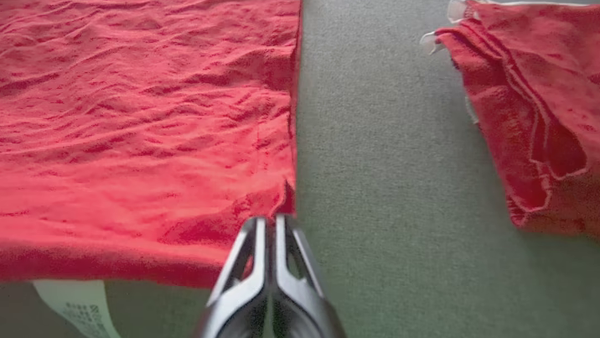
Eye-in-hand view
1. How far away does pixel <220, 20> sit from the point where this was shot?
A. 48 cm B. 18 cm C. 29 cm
C. 29 cm
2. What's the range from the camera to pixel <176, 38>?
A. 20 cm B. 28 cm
B. 28 cm
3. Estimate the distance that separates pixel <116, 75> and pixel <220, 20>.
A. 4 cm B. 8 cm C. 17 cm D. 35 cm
B. 8 cm
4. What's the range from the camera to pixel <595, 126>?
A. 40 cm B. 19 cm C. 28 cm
B. 19 cm
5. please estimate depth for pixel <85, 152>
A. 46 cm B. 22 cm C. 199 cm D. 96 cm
B. 22 cm
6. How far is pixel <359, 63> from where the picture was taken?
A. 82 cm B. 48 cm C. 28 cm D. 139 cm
C. 28 cm
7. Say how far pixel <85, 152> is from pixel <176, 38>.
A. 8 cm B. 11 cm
B. 11 cm
